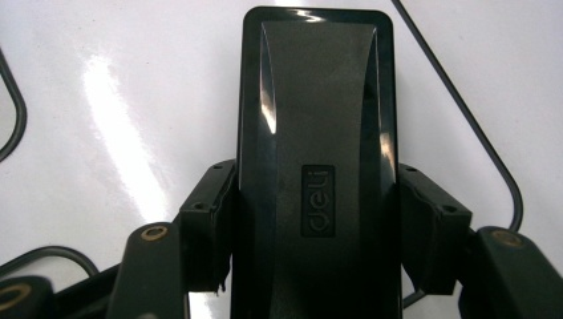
Need depth of the surface at <522, 185> from the camera. Round it. Reply in plain English.
Answer: I'd say 0.12 m.
Does the surface at <316, 221> lie beyond 0.1 m of the camera?
Answer: no
Please identify which of the surface at <278, 52> and the surface at <545, 165> is nearest the camera. Reply in plain English.
Answer: the surface at <278, 52>
How far from the camera would you say the surface at <152, 109> is? Round it. Reply in plain English.
Answer: Somewhere near 0.12 m.
farther from camera: the surface at <428, 250> or the surface at <503, 132>? Reply in plain English.
Answer: The surface at <503, 132>, I'd say.
